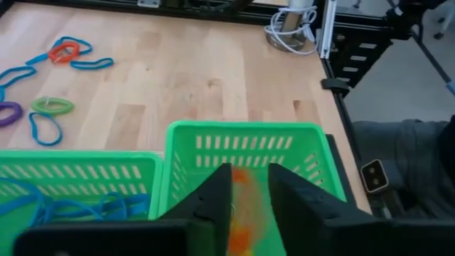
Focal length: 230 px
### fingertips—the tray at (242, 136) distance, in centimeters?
6.5

